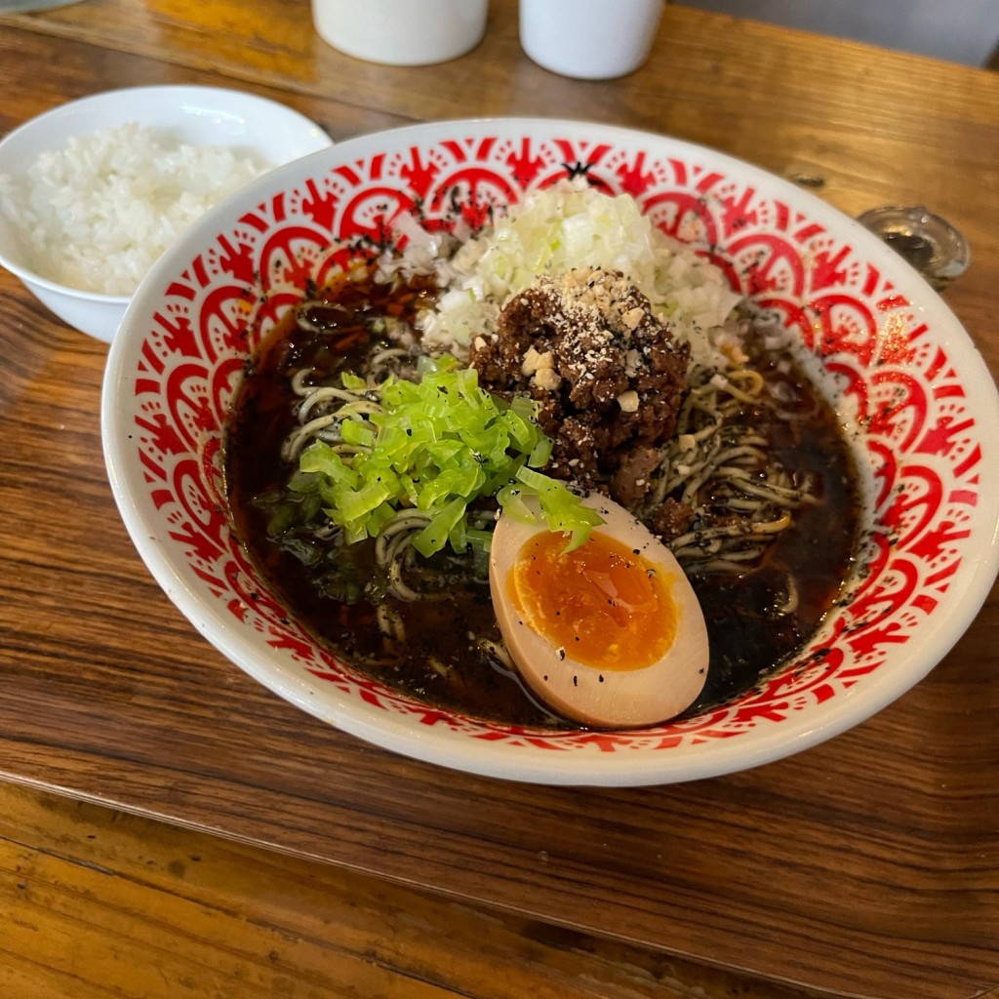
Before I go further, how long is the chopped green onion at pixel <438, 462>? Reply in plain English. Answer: The actual length of the chopped green onion at pixel <438, 462> is close to 6.9 centimeters.
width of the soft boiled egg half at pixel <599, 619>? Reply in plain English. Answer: The true width of the soft boiled egg half at pixel <599, 619> is 4.2 centimeters.
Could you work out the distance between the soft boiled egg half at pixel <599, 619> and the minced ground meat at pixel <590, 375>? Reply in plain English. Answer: Going straight from the soft boiled egg half at pixel <599, 619> to the minced ground meat at pixel <590, 375> covers 5.5 centimeters.
